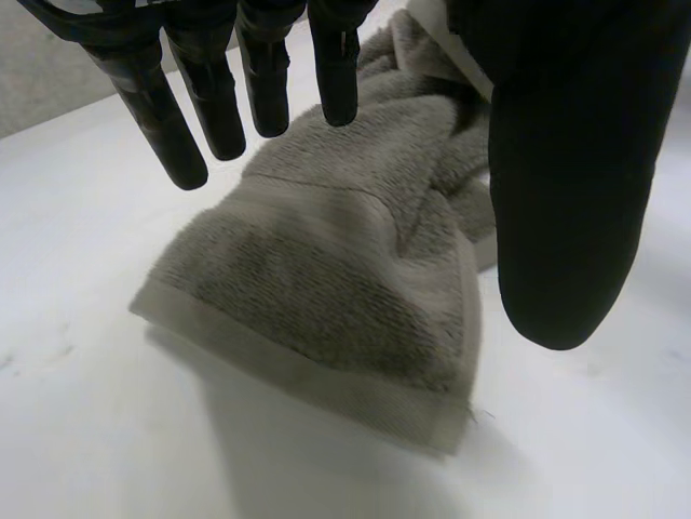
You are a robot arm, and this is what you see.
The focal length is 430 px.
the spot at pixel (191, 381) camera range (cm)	21
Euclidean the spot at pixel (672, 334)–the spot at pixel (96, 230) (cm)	38
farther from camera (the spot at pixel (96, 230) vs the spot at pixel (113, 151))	spot at pixel (113, 151)
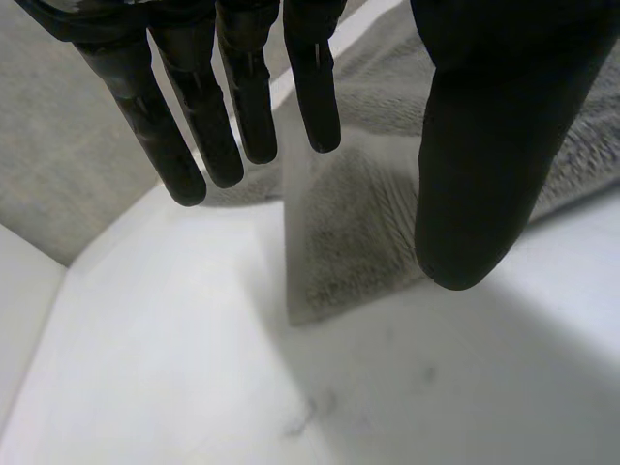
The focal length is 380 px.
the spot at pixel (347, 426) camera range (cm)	14
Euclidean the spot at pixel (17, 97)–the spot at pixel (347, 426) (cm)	64
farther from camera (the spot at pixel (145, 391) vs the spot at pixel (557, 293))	spot at pixel (145, 391)
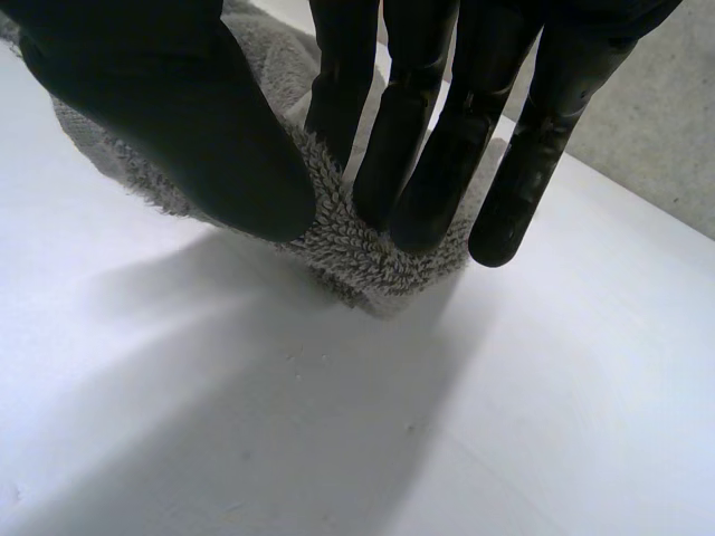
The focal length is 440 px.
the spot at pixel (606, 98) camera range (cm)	55
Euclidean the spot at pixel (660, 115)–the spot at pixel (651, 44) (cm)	8
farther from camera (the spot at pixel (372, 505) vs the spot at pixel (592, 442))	spot at pixel (592, 442)
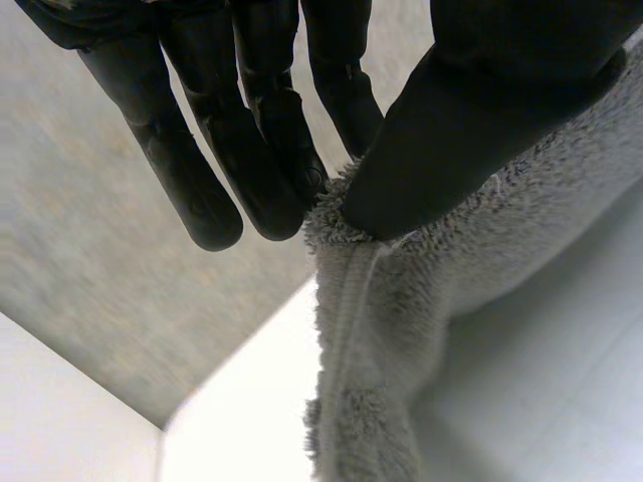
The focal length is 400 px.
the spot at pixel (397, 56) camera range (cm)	78
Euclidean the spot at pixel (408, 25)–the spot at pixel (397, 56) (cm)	7
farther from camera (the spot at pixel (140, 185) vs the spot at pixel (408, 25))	spot at pixel (408, 25)
